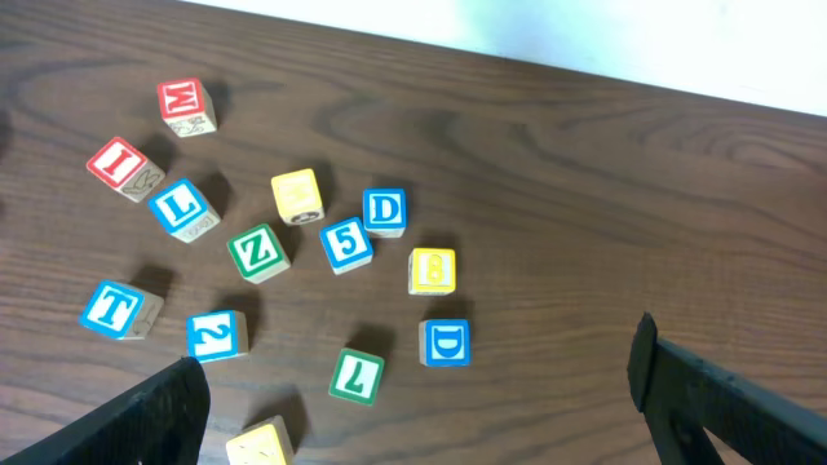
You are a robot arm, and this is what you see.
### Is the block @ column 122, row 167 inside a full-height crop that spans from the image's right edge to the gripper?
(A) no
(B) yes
A

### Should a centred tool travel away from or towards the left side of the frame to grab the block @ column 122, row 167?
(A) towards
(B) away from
A

